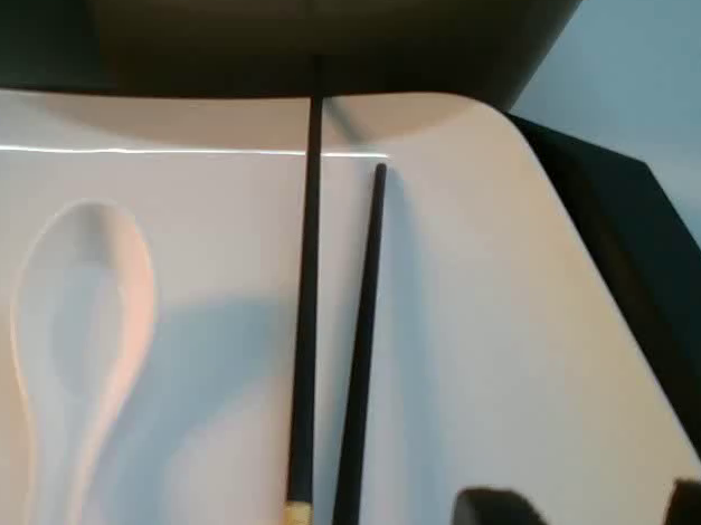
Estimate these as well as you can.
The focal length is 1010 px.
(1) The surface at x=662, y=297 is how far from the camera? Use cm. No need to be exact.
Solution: 30
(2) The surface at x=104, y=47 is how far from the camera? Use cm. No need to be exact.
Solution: 37
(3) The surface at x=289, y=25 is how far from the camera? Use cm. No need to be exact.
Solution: 36
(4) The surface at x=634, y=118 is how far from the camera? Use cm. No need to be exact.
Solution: 44
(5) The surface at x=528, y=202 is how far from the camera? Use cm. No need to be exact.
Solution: 34
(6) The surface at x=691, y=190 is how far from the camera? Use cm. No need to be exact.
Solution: 40
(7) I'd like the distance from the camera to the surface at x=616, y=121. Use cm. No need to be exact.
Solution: 44
